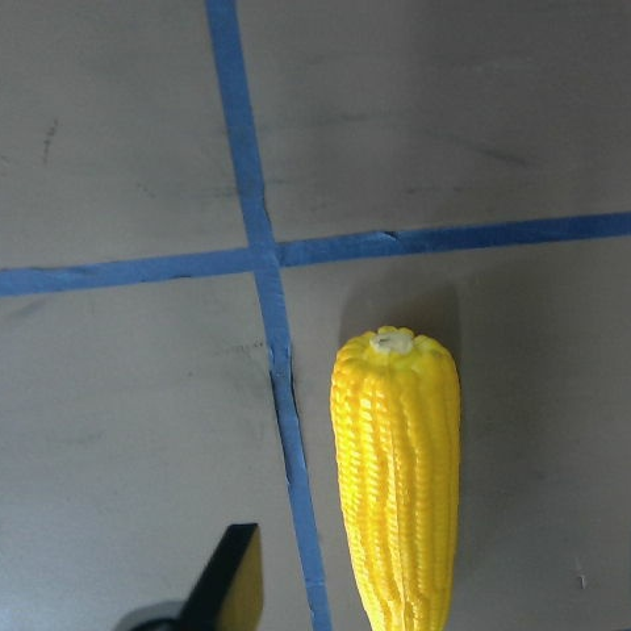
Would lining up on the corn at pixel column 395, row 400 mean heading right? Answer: no
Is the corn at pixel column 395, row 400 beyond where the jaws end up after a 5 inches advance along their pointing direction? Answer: no
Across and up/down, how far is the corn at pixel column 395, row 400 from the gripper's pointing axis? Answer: left 0.5 inches, up 0.9 inches
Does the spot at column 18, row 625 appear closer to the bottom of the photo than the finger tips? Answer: yes
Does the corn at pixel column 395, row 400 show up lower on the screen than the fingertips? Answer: no
